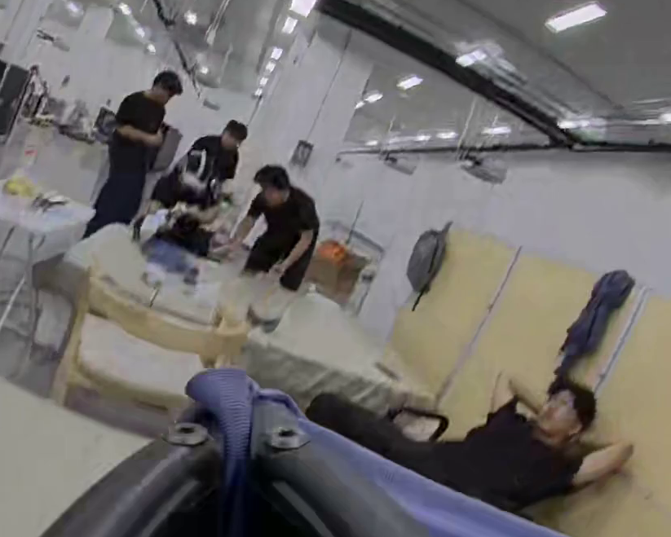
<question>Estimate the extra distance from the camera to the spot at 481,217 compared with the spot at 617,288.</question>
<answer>3.7 ft</answer>
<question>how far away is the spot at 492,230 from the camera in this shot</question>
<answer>7.4 ft</answer>
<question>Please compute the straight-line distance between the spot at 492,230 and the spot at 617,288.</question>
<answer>3.3 ft</answer>
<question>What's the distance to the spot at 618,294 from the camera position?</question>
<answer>4.3 ft</answer>
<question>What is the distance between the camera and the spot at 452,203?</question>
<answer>9.1 ft</answer>
